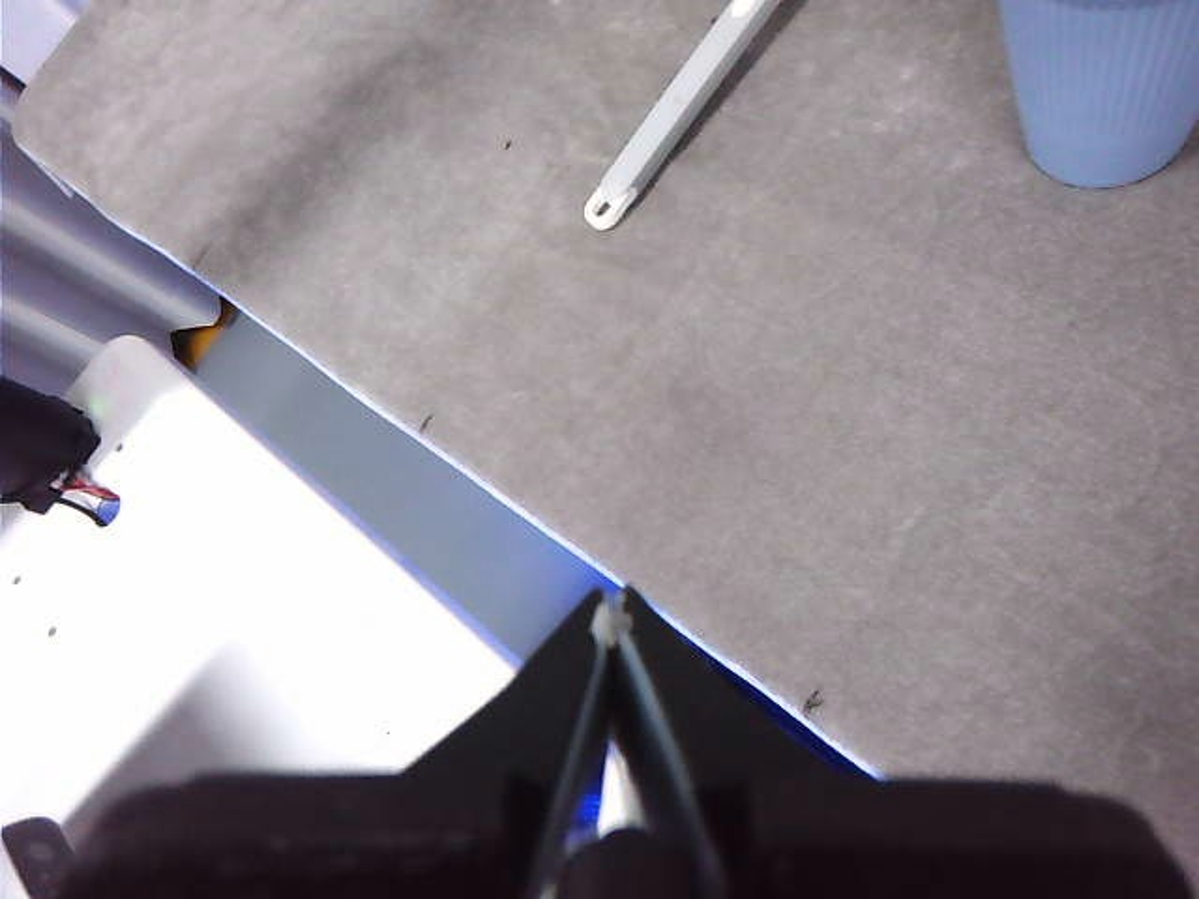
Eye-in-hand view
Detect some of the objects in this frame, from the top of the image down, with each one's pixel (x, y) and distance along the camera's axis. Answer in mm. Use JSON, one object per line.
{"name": "white plastic strip", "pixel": [712, 60], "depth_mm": 403}
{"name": "blue plastic cup", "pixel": [1108, 90], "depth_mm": 270}

